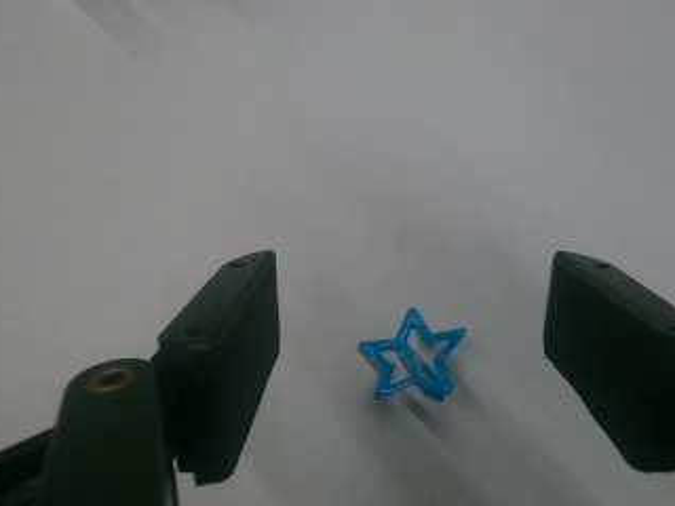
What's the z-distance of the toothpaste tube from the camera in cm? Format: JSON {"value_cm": null}
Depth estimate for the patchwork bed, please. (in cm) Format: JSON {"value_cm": null}
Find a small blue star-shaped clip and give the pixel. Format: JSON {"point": [410, 357]}
